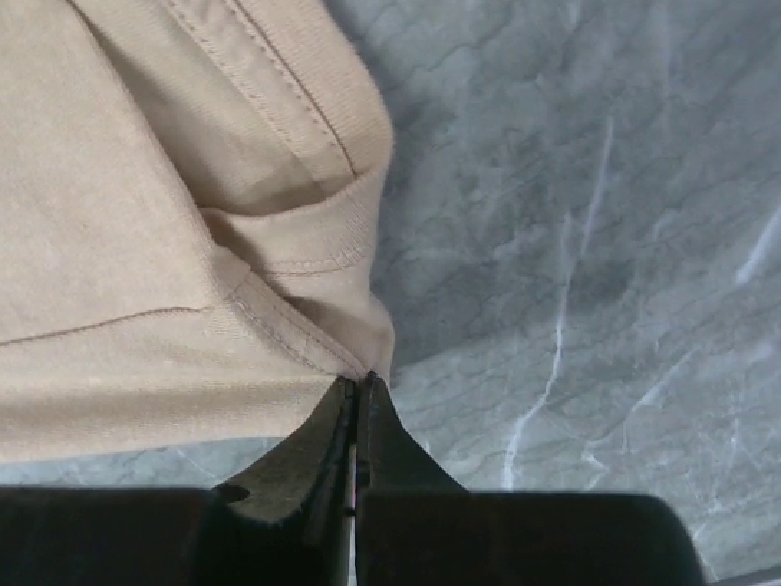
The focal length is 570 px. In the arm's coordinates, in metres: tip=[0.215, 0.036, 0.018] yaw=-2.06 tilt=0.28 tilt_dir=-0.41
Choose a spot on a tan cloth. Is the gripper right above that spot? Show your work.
Tan cloth: at (150, 157)
Going straight down, the gripper lands at: (362, 368)
Offset right in the image ≈ -0.044 m
Offset up in the image ≈ 0.060 m
Image right, in the arm's axes = (cos(yaw), sin(yaw)) = (cos(-2.06), sin(-2.06)) = (-0.470, -0.883)
Image up, in the arm's axes = (-sin(yaw), cos(yaw)) = (0.883, -0.470)
Move = offset right · image right + offset up · image up = -0.044 · (-0.470, -0.883) + 0.060 · (0.883, -0.470) = (0.074, 0.011) m
New position = tip + move = (0.215, 0.036) + (0.074, 0.011) = (0.289, 0.047) m
Distance to move = √(0.074² + 0.011²) = 0.075 m
Lined up (within 0.02 m)? 0.075 ≥ 0.02, so no
